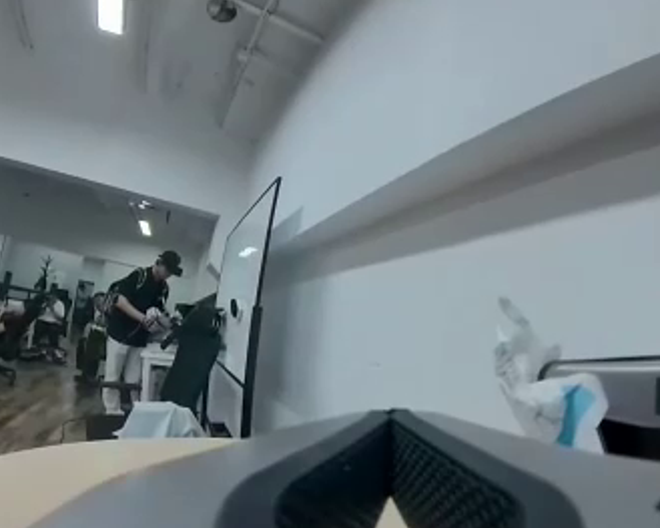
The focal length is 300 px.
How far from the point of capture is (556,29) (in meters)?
0.390

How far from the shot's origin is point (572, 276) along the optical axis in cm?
46.4

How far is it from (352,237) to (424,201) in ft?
1.374

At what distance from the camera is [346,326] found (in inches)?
44.73

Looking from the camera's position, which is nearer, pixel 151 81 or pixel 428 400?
pixel 428 400

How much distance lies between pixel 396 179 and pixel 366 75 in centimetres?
65.4

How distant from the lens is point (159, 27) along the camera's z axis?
1.979 meters

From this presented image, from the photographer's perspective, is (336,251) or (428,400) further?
(336,251)

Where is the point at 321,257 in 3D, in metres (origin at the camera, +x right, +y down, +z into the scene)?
(-0.039, -0.029, 1.452)

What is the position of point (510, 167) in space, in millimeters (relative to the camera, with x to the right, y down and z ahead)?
(421, -234, 617)

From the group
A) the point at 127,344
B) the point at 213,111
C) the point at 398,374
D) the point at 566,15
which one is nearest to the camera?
the point at 566,15

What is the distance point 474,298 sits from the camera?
2.171 ft

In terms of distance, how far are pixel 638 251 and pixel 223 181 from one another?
10.856ft

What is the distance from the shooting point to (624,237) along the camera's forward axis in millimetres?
384

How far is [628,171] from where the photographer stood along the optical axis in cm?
38.5

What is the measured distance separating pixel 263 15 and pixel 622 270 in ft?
7.712

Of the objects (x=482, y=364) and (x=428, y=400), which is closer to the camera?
(x=482, y=364)

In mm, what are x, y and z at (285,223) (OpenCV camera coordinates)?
(-223, -201, 1524)

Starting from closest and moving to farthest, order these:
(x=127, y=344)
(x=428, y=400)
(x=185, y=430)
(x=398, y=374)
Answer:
1. (x=428, y=400)
2. (x=398, y=374)
3. (x=185, y=430)
4. (x=127, y=344)

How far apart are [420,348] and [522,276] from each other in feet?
1.136

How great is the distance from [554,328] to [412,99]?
0.704m

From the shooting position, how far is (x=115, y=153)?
2618 mm

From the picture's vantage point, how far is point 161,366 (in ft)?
6.922
